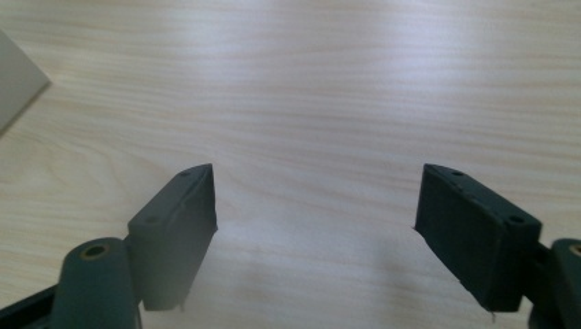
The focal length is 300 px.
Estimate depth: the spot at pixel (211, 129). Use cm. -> 16.8 centimeters
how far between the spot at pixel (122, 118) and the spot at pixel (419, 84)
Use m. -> 0.178 meters
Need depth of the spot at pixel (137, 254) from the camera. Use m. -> 0.065 meters
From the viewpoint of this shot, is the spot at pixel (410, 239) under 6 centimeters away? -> Nope
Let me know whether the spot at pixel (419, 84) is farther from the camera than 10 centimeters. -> Yep
